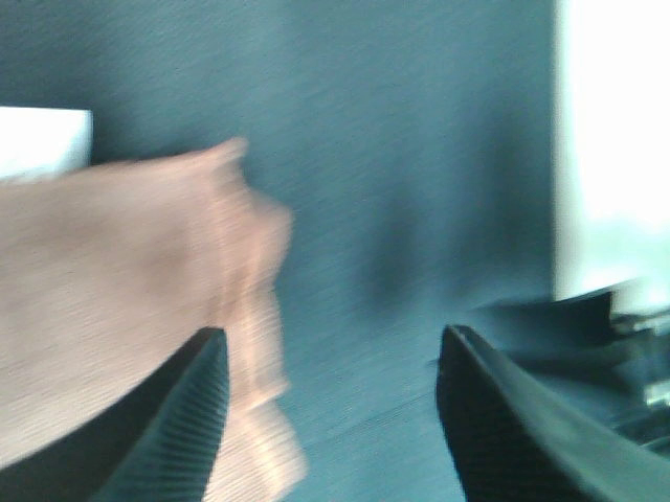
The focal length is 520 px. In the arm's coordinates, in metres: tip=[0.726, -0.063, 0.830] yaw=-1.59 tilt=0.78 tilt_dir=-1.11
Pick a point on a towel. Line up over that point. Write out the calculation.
Towel: at (115, 293)
Going straight down, the gripper lands at: (155, 304)
Error right in the image ≈ -0.014 m
Error up in the image ≈ 0.006 m
Image right, in the arm's axes = (cos(yaw), sin(yaw)) = (cos(-1.59), sin(-1.59)) = (-0.019, -1.000)
Image up, in the arm's axes = (-sin(yaw), cos(yaw)) = (1.000, -0.019)
Move = error right × image right + error up × image up = -0.014 × (-0.019, -1.000) + 0.006 × (1.000, -0.019) = (0.006, 0.014) m
Goal = tip + move = (0.726, -0.063) + (0.006, 0.014) = (0.732, -0.049) m
Distance to move = √(0.006² + 0.014²) = 0.015 m
Lined up before moving (within 0.02 m)? 0.015 < 0.02, so yes
